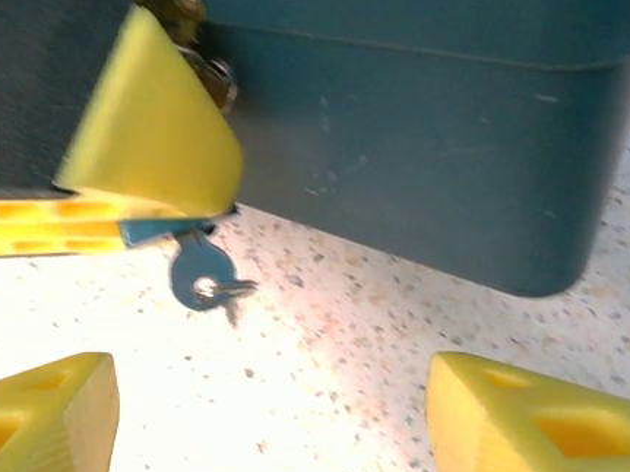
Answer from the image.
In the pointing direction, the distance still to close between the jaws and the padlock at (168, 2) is 2.2 inches.
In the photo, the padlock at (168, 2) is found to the left of the gripper.
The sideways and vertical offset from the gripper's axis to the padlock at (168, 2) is 0.8 inches left and 2.0 inches up.
